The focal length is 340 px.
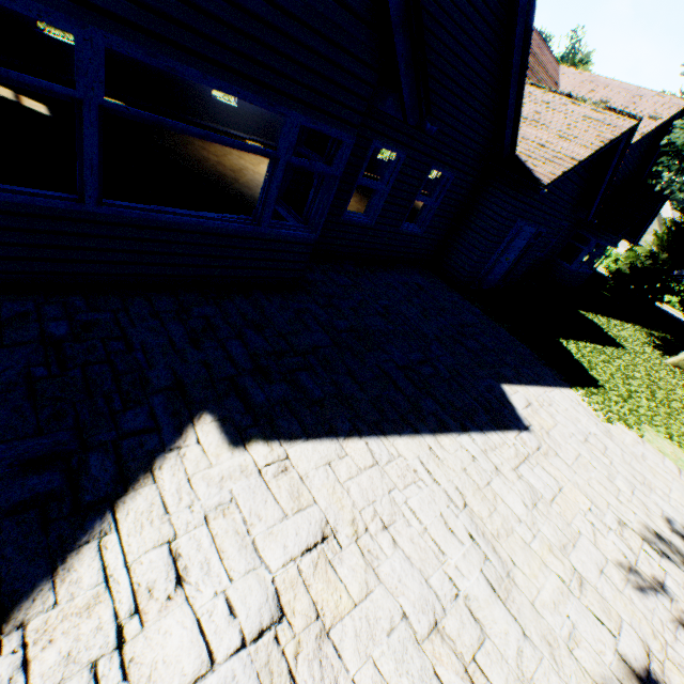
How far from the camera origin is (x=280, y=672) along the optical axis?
221 centimetres

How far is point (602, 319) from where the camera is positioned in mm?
14977

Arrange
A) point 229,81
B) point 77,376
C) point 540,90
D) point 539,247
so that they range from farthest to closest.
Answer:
point 539,247 → point 540,90 → point 229,81 → point 77,376

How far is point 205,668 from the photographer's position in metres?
2.09

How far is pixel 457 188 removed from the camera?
8.98 metres

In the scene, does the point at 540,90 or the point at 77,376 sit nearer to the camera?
the point at 77,376

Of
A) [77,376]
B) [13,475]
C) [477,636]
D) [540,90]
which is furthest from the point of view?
[540,90]

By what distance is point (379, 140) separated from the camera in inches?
259

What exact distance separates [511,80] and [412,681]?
9.42 metres

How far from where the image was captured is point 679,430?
824cm

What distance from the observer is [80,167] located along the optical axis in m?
3.40

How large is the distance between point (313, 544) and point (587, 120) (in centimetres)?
1150

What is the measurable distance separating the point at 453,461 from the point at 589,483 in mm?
2533

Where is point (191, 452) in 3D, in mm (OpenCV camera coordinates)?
(-1357, 999, 3090)

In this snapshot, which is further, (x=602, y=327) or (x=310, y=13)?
(x=602, y=327)

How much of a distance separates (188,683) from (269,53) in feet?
17.5

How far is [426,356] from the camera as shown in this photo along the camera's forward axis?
6.21 m

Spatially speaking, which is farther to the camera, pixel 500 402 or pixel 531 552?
pixel 500 402

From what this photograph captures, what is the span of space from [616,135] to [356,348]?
28.6 feet

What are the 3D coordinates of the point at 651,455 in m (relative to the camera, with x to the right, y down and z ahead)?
(6.09, 2.24, 6.73)

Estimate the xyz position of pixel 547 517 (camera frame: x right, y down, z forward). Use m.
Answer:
(2.56, 2.19, 4.26)

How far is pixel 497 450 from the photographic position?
16.1 feet

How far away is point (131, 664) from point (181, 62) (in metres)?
4.74
